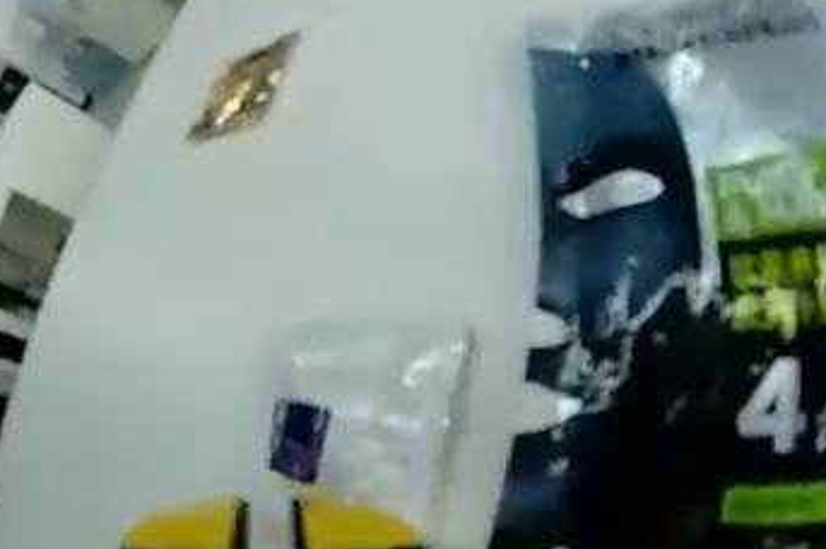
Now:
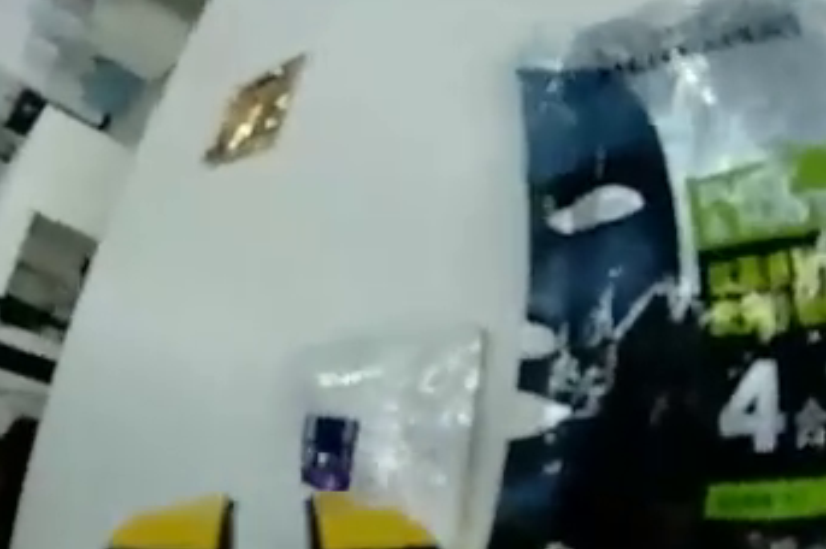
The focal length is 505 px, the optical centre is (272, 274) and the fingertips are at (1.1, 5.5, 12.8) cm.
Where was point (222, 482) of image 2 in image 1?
[207, 472]
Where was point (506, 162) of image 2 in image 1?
[513, 147]
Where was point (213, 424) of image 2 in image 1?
[185, 409]
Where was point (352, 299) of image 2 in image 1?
[337, 283]
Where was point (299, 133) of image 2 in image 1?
[290, 112]
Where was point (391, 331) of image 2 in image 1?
[378, 319]
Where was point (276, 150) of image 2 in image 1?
[265, 127]
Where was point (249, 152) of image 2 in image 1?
[236, 128]
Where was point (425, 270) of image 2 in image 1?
[419, 255]
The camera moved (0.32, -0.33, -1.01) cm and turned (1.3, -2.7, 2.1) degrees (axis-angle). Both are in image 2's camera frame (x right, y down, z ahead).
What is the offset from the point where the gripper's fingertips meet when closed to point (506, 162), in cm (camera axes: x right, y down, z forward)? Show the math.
Match in image 1: (513, 147)
Lens distortion: too large to triangulate
Estimated depth ≈ 13.3 cm
Right of the camera ≈ 6.8 cm
Down from the camera ≈ -3.3 cm
From the fingertips = (right, down, depth) - fingertips = (6.8, -3.3, 13.3) - (1.1, 5.5, 12.8) = (5.7, -8.8, 0.5) cm
If I closed now, would that point be between the fingertips? no
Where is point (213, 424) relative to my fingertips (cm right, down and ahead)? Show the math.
Match in image 1: (185, 409)
Lens distortion: small
Corrected for the turn = (185, 409) rotated by (-1.3, 2.7, -2.1) degrees = (214, 423)
Shift in x = 214 - 213 = 1 px, too small to triangulate
Estimated depth ≈ 19.3 cm
Right of the camera ≈ -2.4 cm
Down from the camera ≈ 6.0 cm
From the fingertips = (right, down, depth) - fingertips = (-2.4, 6.0, 19.3) - (1.1, 5.5, 12.8) = (-3.5, 0.5, 6.5) cm
If I closed now, would that point be between the fingertips? no
